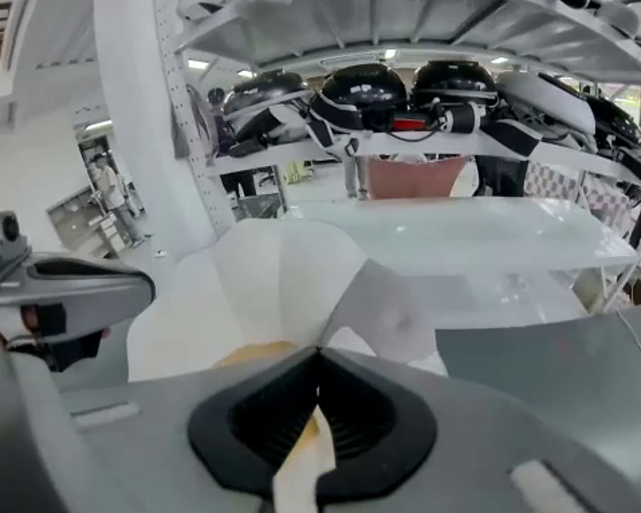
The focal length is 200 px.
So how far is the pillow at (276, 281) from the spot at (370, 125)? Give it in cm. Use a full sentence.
The spot at (370, 125) lies at a distance from the pillow at (276, 281) of about 48.5 cm.
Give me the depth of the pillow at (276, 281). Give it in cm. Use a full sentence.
The pillow at (276, 281) sits 56.4 cm from the camera.
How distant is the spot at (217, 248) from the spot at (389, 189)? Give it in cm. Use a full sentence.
The vector from the spot at (389, 189) to the spot at (217, 248) has a length of 96.5 cm.
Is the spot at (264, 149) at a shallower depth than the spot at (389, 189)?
yes
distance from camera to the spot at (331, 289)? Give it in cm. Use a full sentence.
The spot at (331, 289) appears at a camera distance of 51.8 cm.
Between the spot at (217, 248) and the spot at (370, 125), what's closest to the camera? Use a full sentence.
Between the spot at (370, 125) and the spot at (217, 248), the nearer to the camera turns out to be the spot at (370, 125).
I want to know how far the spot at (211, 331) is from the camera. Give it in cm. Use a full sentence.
As far as I can tell, the spot at (211, 331) is 55.5 cm from the camera.
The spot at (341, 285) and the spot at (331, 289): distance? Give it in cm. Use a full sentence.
Measured in 3D, the distance from the spot at (341, 285) to the spot at (331, 289) is 2.7 cm.
